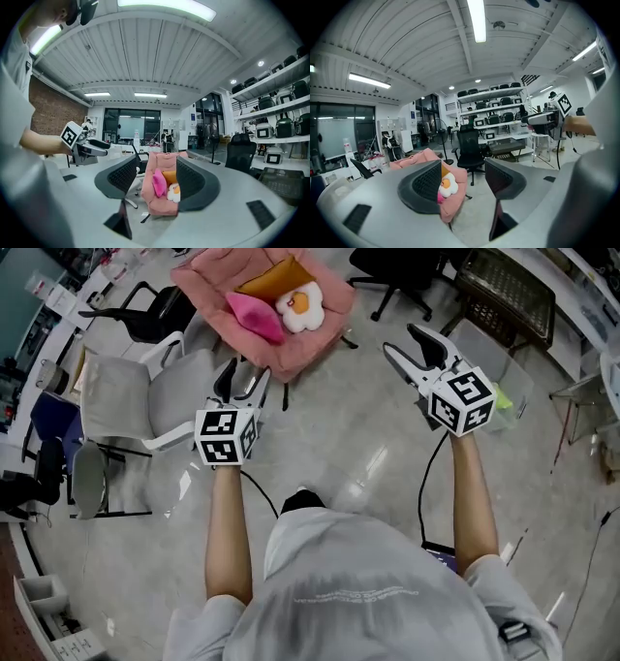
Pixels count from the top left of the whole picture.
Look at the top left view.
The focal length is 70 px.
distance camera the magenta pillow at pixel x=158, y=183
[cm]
Roughly 67.6 cm

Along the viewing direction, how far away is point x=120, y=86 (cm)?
Roughly 220.0 cm

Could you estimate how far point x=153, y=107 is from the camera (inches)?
Roughly 166.9 in

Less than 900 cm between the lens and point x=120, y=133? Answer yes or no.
Yes

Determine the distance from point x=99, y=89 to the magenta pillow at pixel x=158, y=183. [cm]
Roughly 366.4 cm

